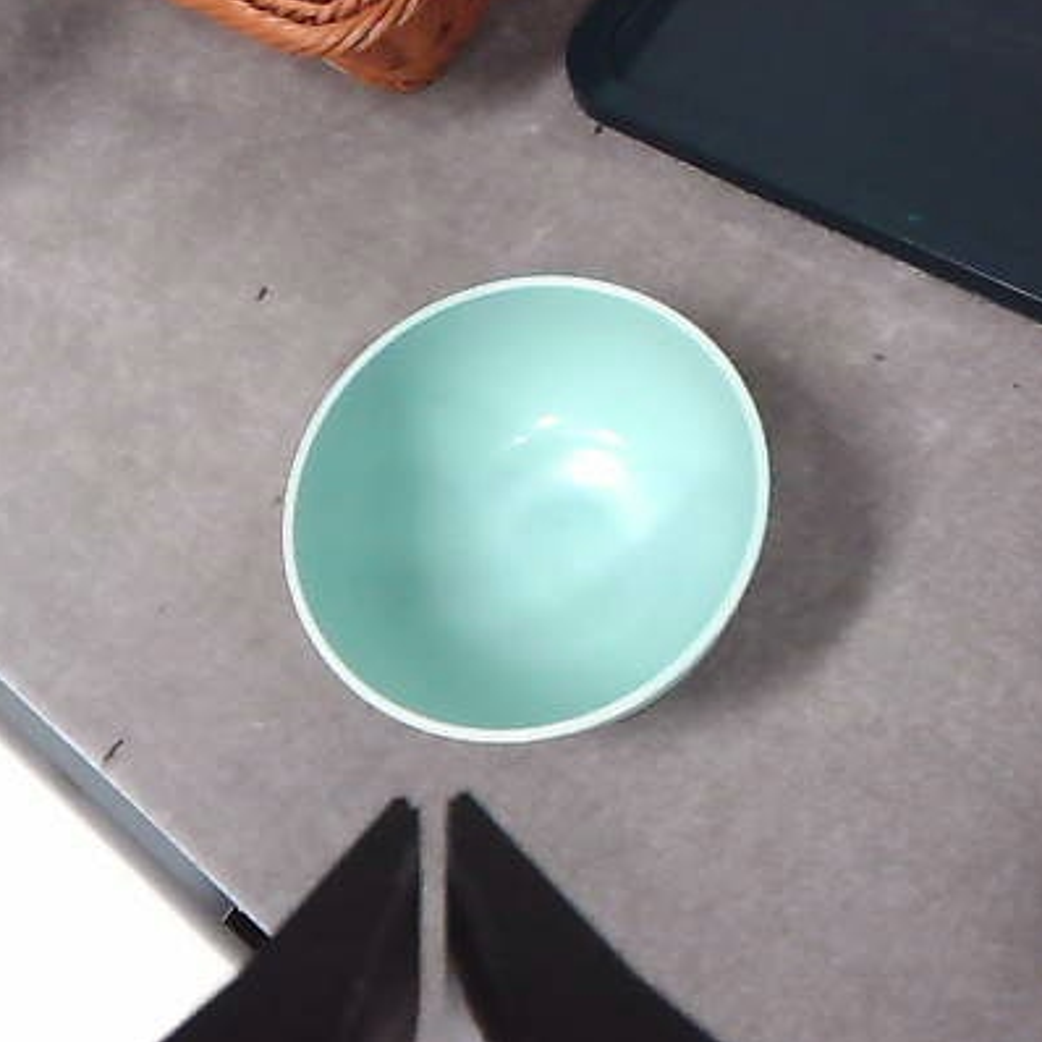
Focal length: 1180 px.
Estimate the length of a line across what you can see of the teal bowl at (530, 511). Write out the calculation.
Real size: about 12.4 cm
Edge pixels: (286, 510), (768, 510)
Size in the image = 768 - 286 = 482 px
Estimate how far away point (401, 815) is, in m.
0.117
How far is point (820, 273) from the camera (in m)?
0.335
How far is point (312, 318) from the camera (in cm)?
38.9
